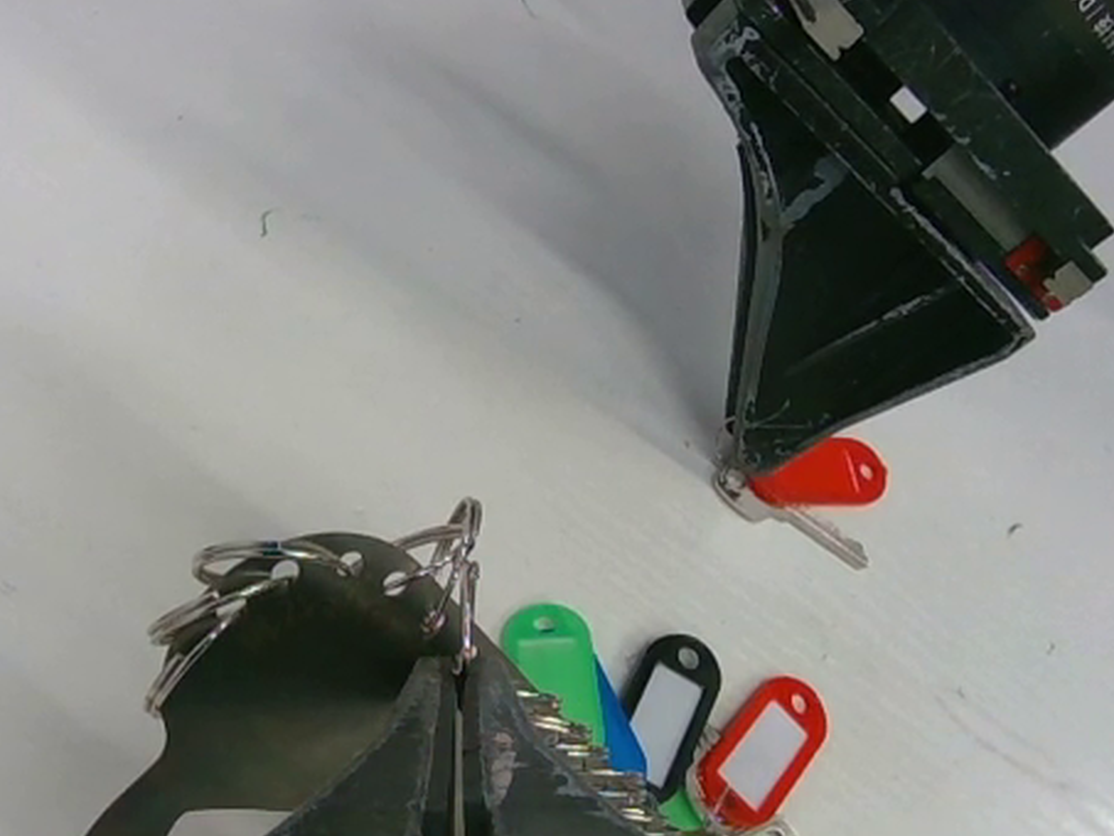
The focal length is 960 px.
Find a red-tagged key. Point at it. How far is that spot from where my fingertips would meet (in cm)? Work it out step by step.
Where the fingertips would meet: at (460, 677), depth ≈ 14.9 cm
Red-tagged key: at (773, 738), depth ≈ 25.3 cm
Forward = object depth - fingertip depth = 25.3 - 14.9 = 10.4 cm
Right of the fingertips ≈ 8.1 cm
Down from the fingertips ≈ 3.0 cm
Distance = √(forward² + right² + down²) = √(10.4² + 8.1² + 3.0²) = 13.5 cm
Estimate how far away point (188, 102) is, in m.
0.278
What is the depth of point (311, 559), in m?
0.137
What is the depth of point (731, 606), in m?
0.267
